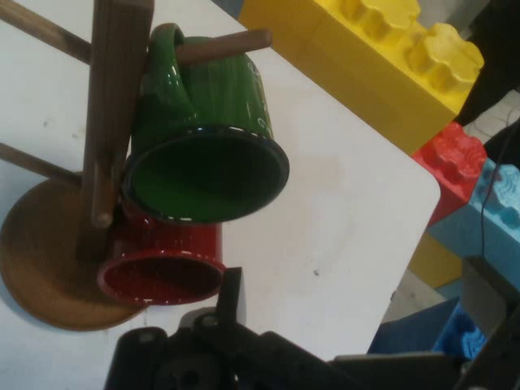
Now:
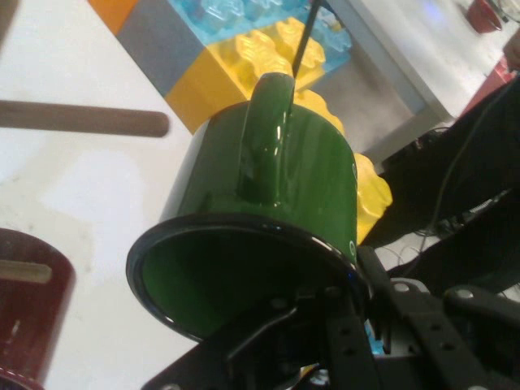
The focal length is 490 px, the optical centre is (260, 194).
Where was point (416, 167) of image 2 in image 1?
[505, 21]
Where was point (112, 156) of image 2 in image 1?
hidden
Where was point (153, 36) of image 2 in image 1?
out of view
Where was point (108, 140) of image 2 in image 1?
hidden
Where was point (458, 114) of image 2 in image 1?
out of view
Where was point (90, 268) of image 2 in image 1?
hidden
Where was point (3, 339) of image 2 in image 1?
[185, 233]
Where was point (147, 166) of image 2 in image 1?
hidden
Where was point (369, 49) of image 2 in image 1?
out of view
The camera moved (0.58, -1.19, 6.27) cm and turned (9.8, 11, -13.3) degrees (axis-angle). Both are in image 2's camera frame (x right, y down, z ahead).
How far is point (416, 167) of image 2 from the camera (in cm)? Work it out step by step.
Same point in image 1: (505, 21)
Lens distortion: small
With the camera's turn undone = (505, 21) rotated by (-9.8, -11, 13.3) degrees = (411, 163)
Disparity in x = 411 − 416 = -5 px, too small to triangulate
Depth ≈ 99.3 cm
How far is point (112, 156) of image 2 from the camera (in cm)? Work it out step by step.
Same point in image 1: hidden, so can't triangulate
Depth ≈ 51.8 cm
